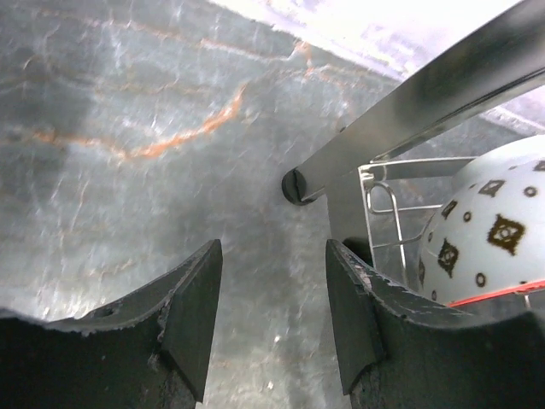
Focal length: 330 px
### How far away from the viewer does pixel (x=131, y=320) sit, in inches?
2.7 inches

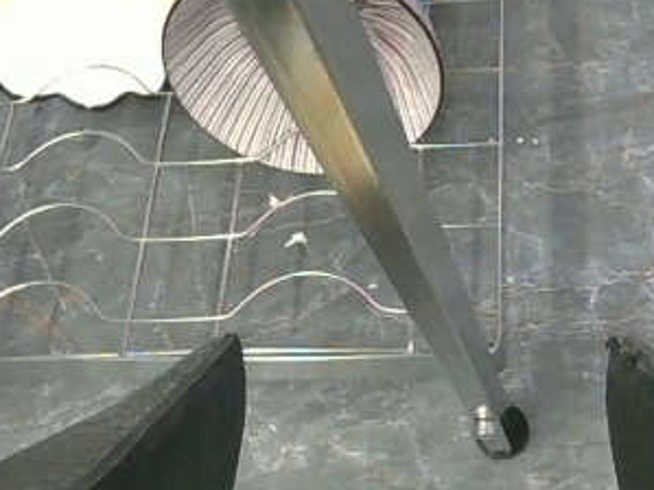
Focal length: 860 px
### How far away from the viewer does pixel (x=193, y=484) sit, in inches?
4.7 inches

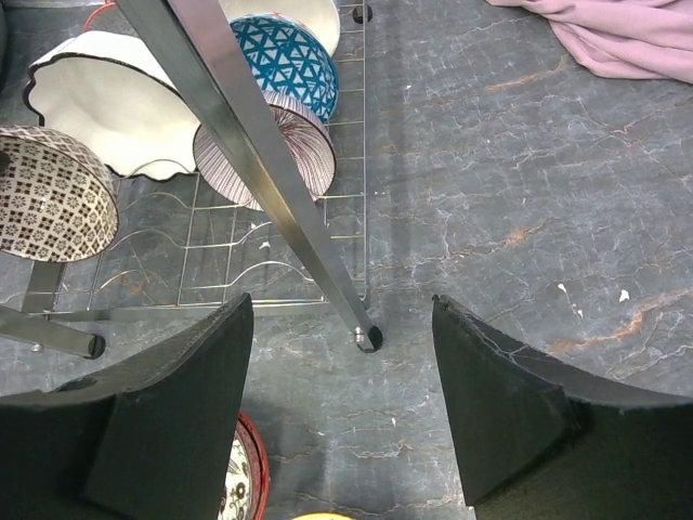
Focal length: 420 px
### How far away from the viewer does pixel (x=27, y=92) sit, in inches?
12.5 inches

